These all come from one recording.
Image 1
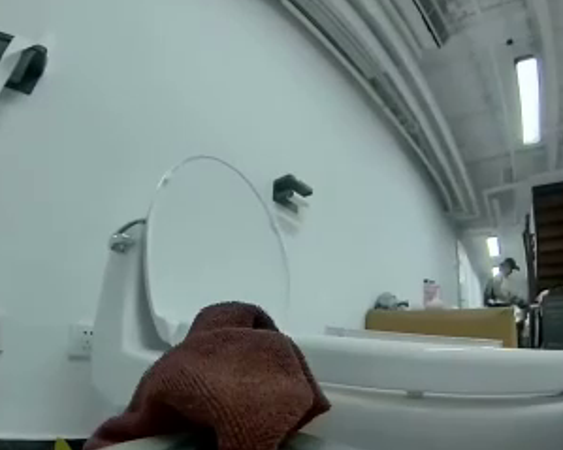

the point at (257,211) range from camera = 0.71 m
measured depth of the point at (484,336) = 1.22 m
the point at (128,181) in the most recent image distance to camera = 0.80 m
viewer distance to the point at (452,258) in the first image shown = 4.42 m
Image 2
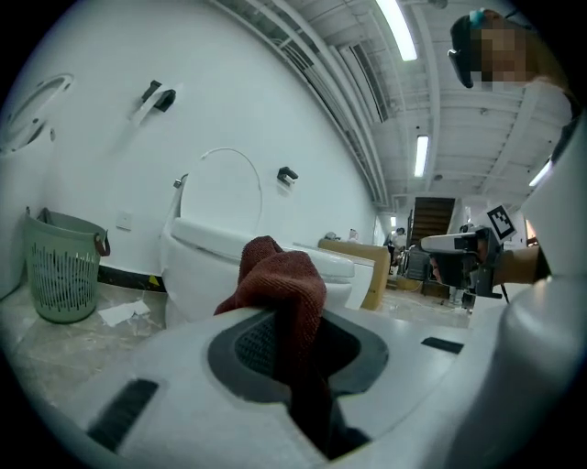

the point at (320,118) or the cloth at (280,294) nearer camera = the cloth at (280,294)
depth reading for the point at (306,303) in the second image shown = 0.08 m
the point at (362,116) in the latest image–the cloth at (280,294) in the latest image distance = 2.60 m
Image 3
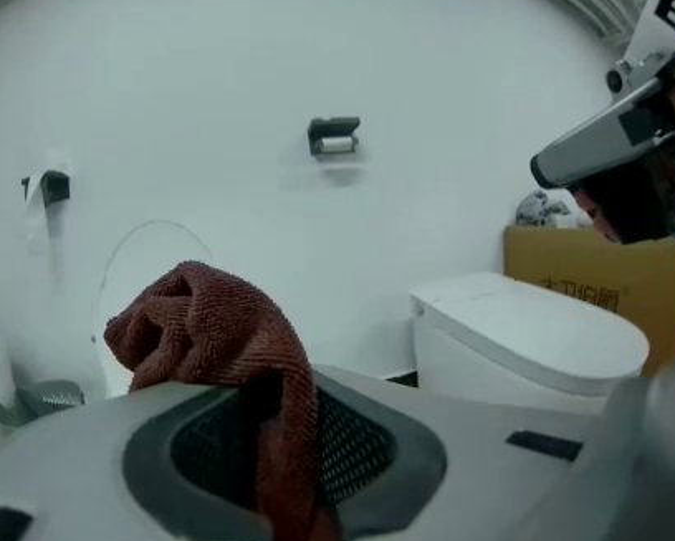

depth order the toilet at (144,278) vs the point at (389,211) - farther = the point at (389,211)
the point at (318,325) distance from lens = 0.97 m
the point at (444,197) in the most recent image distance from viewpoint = 1.05 m
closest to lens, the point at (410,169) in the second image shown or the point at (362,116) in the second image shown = the point at (362,116) in the second image shown
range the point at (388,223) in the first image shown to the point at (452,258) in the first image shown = 2.89 m
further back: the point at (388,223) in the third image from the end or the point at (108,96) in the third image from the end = the point at (388,223) in the third image from the end
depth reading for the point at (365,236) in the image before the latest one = 3.71 m
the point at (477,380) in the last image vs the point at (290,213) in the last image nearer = the point at (477,380) in the last image
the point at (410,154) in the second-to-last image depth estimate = 2.11 m
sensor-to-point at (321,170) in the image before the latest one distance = 1.73 m
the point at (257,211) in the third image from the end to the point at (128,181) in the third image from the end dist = 0.42 m
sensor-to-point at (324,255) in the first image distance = 1.51 m
